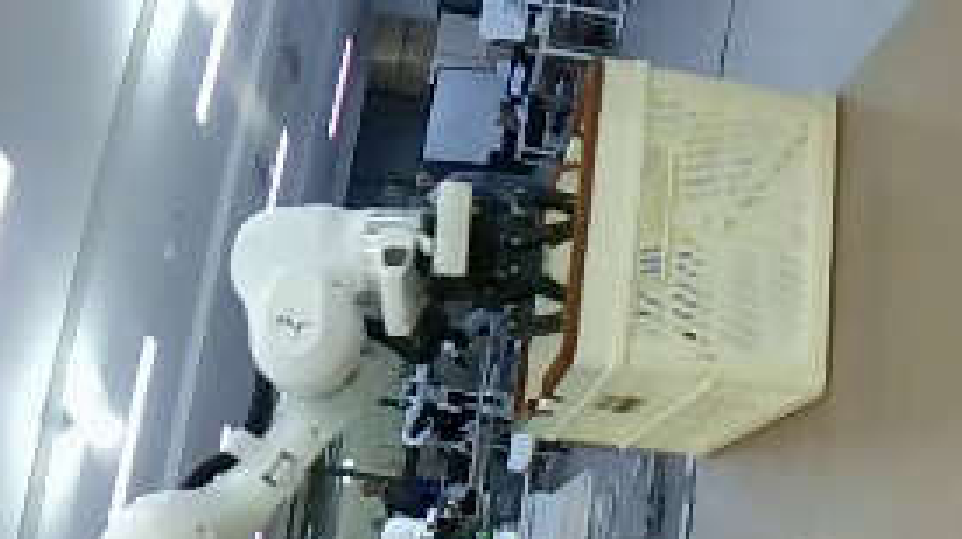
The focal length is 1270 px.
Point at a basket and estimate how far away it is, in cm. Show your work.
Location: (694, 341)
Endpoints: (578, 248), (826, 290)
Size in the image = sqrt((826 - 578)^2 + (290 - 248)^2) = 252 px
True size: about 19.5 cm
Depth = focal length * true size / size in the image = 1270 * 19.5 / 252 = 98.3 cm
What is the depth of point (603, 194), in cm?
93.3
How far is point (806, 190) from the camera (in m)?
0.95
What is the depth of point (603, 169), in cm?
93.7
